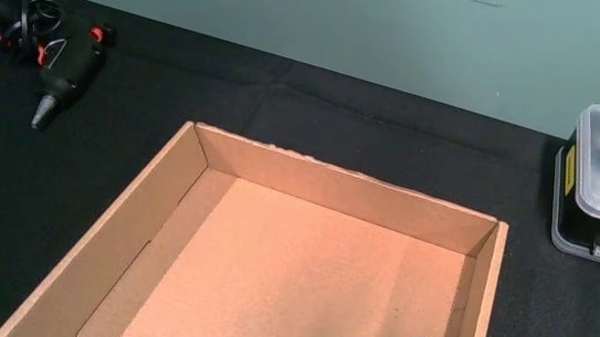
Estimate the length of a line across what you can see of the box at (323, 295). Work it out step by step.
True size ≈ 21.7 cm
Edges: (31, 295), (493, 295)
Apparent size = 493 - 31 = 462 px
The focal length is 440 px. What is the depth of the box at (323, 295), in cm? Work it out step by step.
Depth = focal length × true size / apparent size = 440 × 21.7 / 462 = 20.7 cm
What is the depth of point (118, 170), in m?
0.30
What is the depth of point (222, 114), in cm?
33.4
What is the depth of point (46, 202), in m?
0.28
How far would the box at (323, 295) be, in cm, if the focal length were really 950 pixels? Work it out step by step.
Depth = focal length × true size / apparent size = 950 × 21.7 / 462 = 44.6 cm
